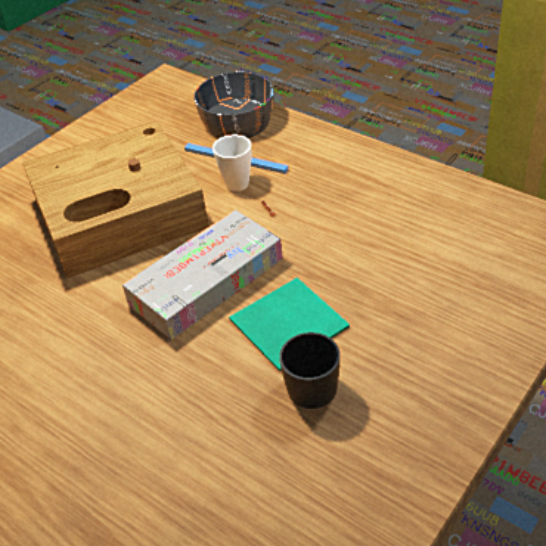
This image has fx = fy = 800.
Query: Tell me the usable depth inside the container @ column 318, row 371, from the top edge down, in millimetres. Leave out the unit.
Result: 43
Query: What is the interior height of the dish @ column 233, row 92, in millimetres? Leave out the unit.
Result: 39
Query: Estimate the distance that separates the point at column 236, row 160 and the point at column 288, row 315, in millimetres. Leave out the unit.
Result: 222
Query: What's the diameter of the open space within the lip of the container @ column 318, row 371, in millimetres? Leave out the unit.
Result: 52
